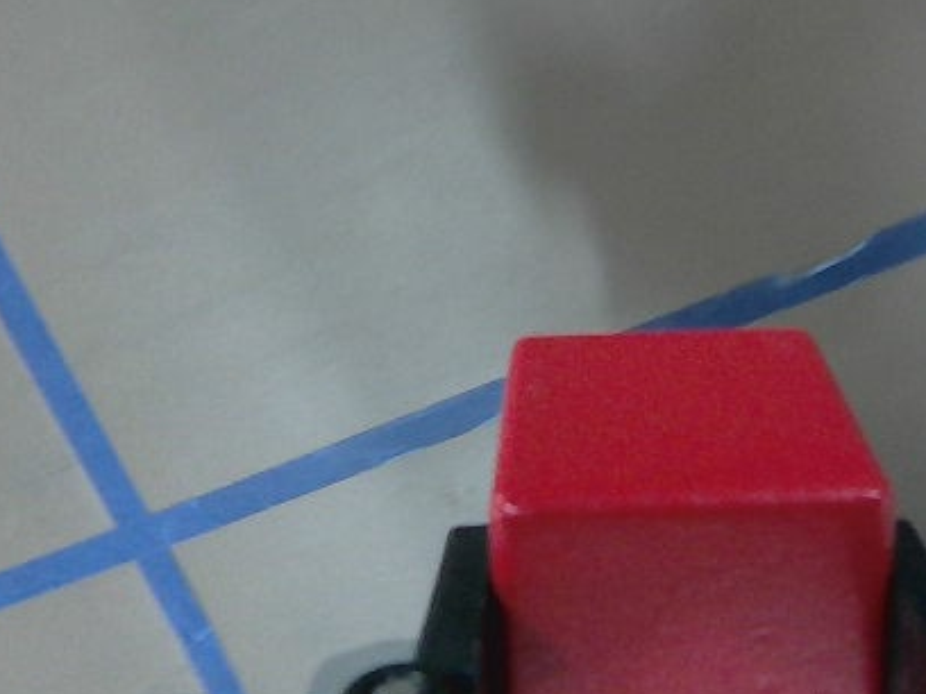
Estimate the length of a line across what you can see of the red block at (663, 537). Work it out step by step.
Real span ≈ 5.2 cm
Endpoints: (491, 537), (890, 537)
Apparent span = 890 - 491 = 399 px
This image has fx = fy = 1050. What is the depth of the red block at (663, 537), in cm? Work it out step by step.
Distance = focal length · real span / apparent span = 1050 · 5.2 / 399 = 13.7 cm
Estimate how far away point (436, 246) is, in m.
0.28
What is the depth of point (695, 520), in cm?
13.6
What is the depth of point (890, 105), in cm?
26.9
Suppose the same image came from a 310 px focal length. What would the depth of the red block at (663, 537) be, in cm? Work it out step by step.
Distance = focal length · real span / apparent span = 310 · 5.2 / 399 = 4.0 cm
